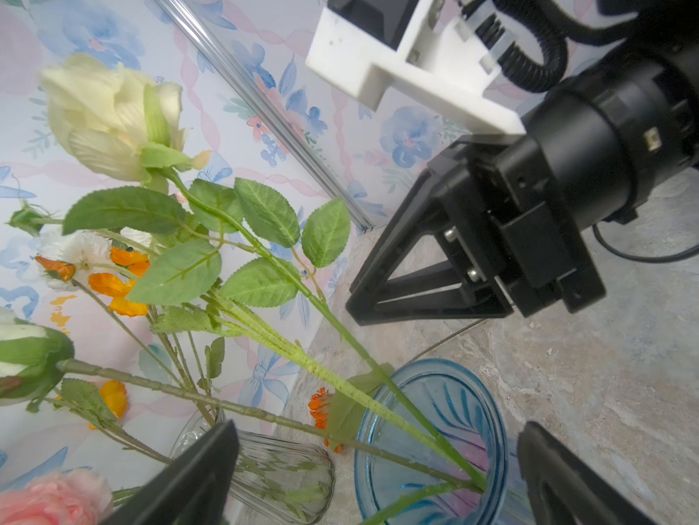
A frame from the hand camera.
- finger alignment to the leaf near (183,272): 0.124 metres to the left, then 0.001 metres up.
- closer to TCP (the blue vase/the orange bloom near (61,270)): The blue vase.
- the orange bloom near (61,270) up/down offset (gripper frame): 0.031 metres down.
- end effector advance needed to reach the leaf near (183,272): 0.105 metres.
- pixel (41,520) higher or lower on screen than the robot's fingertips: Lower.
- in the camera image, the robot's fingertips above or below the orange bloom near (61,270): Below.
